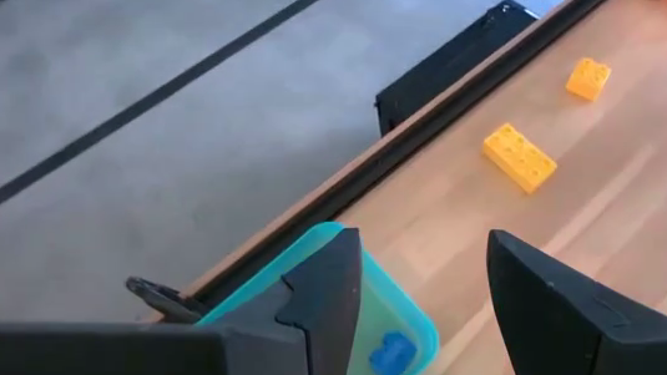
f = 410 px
Input: Keeping the gripper fixed, which way in the image must the small yellow block near (524,162) be moved to line up with it: left or right?
Options: left | right
Output: left
Input: Left or right: which way does the small yellow block near (524,162) travel to reach the blue block near (393,355) in this shot?
Options: left | right
Output: left
Input: The small yellow block near (524,162) is the target. Which way does the teal rectangular bin near (390,313) have to move in the image to reach it, right or left?
Options: right | left
Output: right
Input: To be placed on the small yellow block near (524,162), does the teal rectangular bin near (390,313) have to go down or up in the frame?
Options: up | down
Output: up
Input: Does the small yellow block near (524,162) need to move down or up in the image so that it reaches the blue block near (393,355)?
Options: down | up
Output: down
